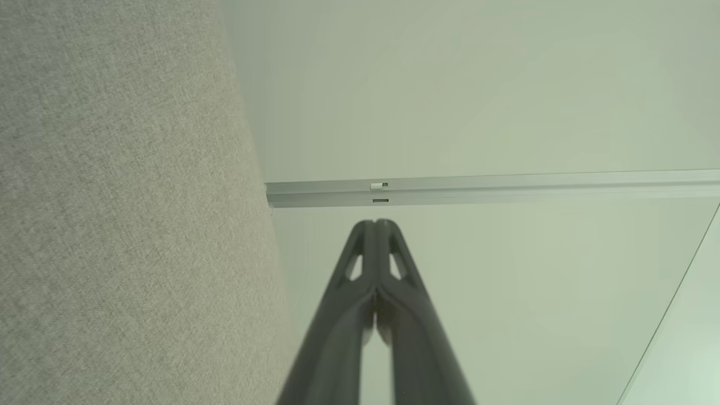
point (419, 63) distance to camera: 629 mm
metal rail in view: 1
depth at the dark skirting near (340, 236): no dark skirting visible
